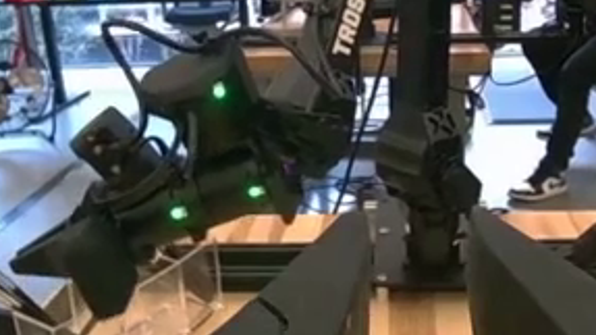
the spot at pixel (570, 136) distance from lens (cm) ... 262.8
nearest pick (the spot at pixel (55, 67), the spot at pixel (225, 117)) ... spot at pixel (225, 117)
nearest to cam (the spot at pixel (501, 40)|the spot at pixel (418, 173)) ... spot at pixel (418, 173)
